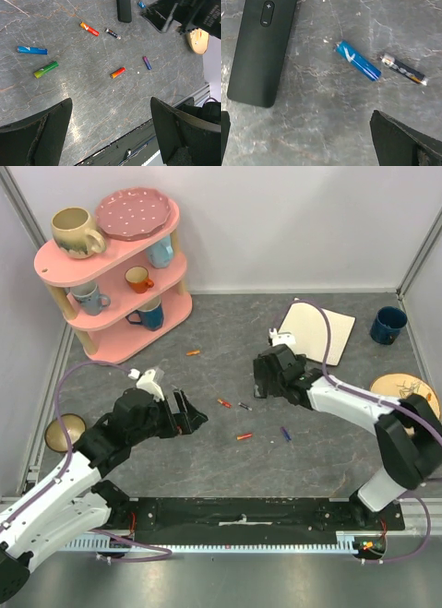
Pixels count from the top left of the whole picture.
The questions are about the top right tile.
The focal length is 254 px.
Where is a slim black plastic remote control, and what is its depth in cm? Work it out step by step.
Position in the image: (267, 21)
Edge pixels: (243, 10), (292, 20)
Size in pixels = √((292 − 243)² + (20 − 10)²) = 50 px
Real size ≈ 3.7 cm
Distance = focal length × real size ÷ size in pixels = 254 × 3.7 ÷ 50 = 18.8 cm
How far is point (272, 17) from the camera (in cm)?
19.2
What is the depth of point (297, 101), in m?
0.21
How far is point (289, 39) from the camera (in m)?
0.21
